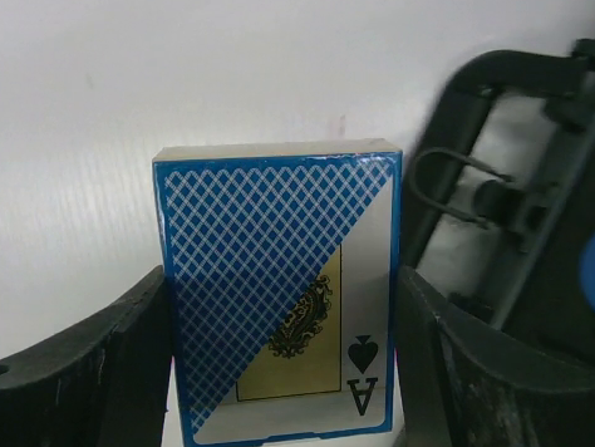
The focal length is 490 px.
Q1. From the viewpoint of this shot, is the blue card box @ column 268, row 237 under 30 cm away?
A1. yes

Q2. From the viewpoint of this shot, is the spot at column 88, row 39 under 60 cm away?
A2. yes

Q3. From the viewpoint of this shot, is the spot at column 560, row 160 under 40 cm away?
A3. yes

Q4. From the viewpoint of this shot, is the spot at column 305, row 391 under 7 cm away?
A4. no

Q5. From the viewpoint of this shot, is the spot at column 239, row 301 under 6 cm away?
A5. no

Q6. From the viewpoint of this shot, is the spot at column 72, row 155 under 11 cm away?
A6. no

